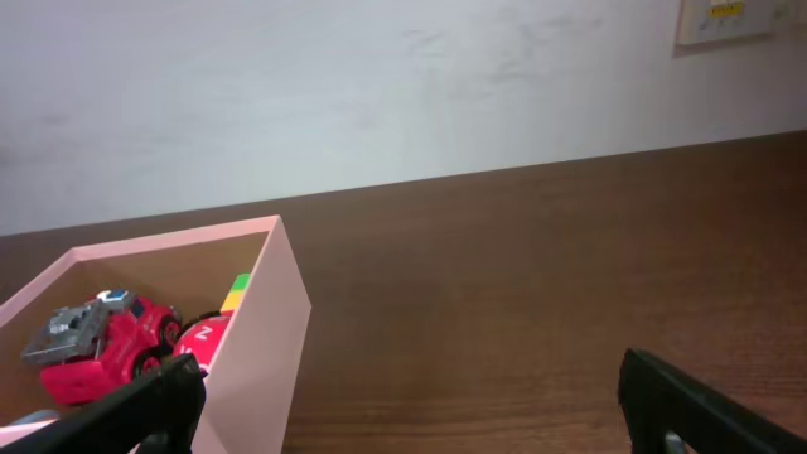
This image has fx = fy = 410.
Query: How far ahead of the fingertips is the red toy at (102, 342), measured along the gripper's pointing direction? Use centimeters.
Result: 15.5cm
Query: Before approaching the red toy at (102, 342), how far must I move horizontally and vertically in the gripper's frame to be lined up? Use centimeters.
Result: 21.3cm left, then 12.5cm down
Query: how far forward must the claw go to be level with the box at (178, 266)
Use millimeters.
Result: 240mm
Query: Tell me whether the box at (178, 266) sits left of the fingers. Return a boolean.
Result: true
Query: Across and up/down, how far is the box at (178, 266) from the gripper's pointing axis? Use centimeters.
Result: 19.8cm left, then 11.2cm down
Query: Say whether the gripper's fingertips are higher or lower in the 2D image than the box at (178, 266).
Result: lower
